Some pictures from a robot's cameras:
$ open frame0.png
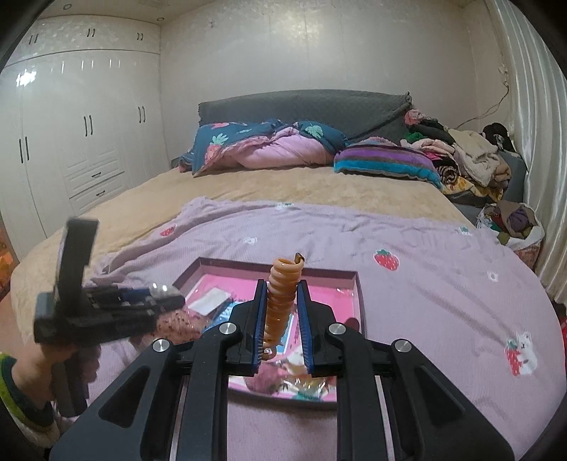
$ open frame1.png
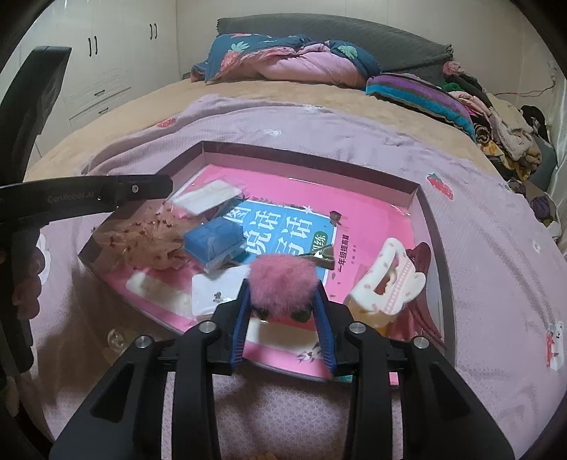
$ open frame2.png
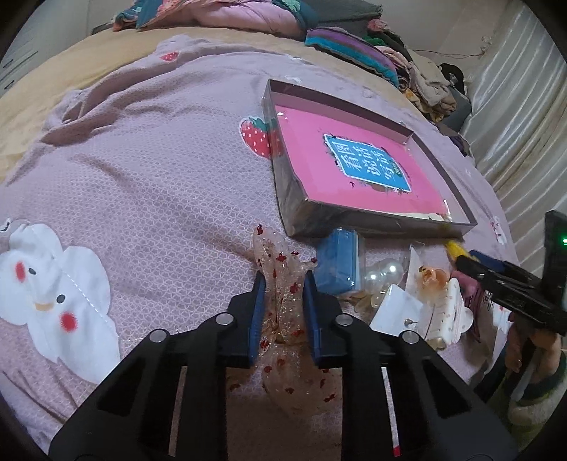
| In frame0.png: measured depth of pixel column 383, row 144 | 43 inches |
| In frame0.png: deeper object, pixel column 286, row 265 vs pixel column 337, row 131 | pixel column 337, row 131 |
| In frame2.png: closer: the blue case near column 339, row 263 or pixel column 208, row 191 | the blue case near column 339, row 263 |
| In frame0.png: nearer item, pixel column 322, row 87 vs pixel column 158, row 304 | pixel column 158, row 304 |
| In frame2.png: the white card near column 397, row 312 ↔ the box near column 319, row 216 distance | 3 inches |
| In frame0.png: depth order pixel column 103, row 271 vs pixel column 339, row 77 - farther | pixel column 339, row 77 |
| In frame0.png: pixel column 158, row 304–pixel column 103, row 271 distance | 15 inches |
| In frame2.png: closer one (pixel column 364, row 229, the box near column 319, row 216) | the box near column 319, row 216 |
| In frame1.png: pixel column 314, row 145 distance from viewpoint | 13 inches |
